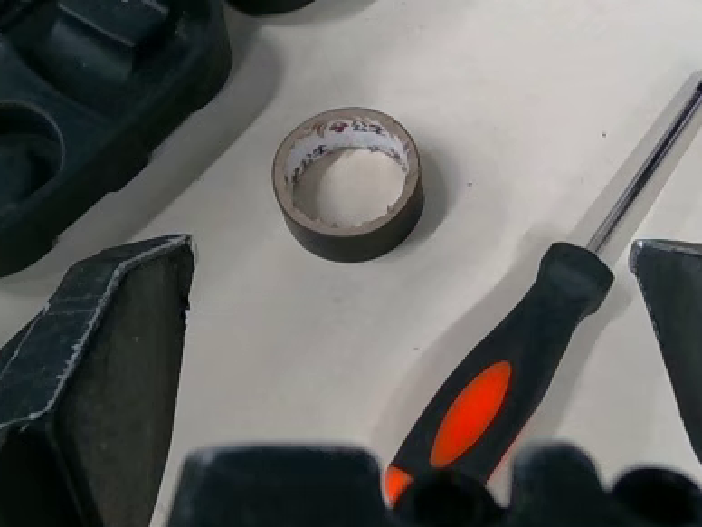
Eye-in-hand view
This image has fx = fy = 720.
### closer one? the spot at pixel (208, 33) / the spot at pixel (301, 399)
The spot at pixel (301, 399).

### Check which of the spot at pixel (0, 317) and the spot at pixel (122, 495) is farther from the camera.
The spot at pixel (0, 317).

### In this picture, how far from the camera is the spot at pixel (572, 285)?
Around 20.4 cm.

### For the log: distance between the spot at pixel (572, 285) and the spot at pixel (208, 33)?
Around 15.2 cm.

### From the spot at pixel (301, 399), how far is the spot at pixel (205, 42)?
Around 13.0 cm.

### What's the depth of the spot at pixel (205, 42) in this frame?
Around 25.3 cm.

